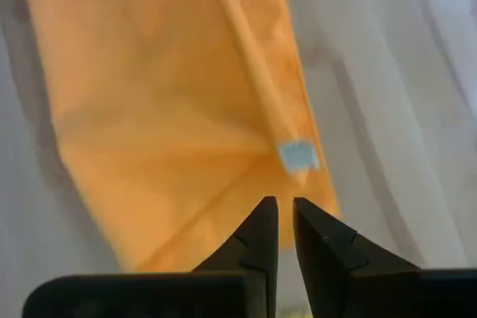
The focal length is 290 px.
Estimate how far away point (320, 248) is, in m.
0.077
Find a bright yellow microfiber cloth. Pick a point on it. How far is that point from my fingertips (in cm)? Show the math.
Where the fingertips would meet: at (293, 210), depth ≈ 10.9 cm
Bright yellow microfiber cloth: at (179, 103), depth ≈ 23.1 cm
Forward = object depth - fingertip depth = 23.1 - 10.9 = 12.2 cm
Right of the fingertips ≈ -7.9 cm
Down from the fingertips ≈ -6.4 cm
Total distance = √(forward² + right² + down²) = √(12.2² + (-7.9)² + (-6.4)²) = 15.9 cm
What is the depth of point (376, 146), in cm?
24.5
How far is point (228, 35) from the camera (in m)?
0.232
